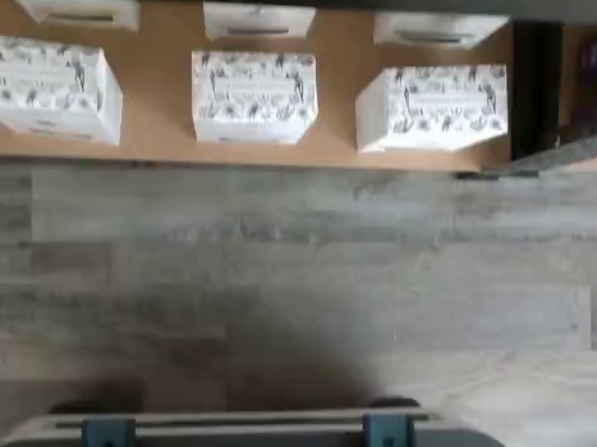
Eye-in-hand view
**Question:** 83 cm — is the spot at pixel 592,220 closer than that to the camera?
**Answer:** nope

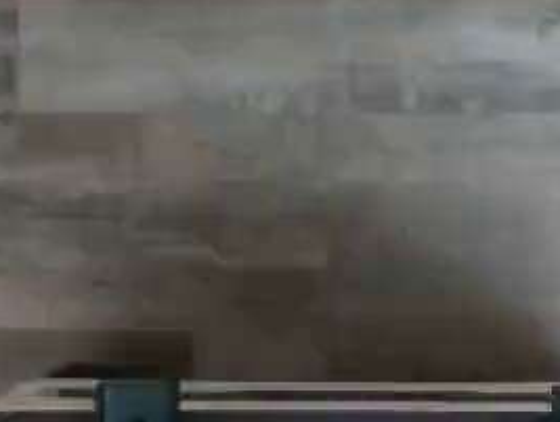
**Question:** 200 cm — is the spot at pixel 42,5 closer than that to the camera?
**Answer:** yep

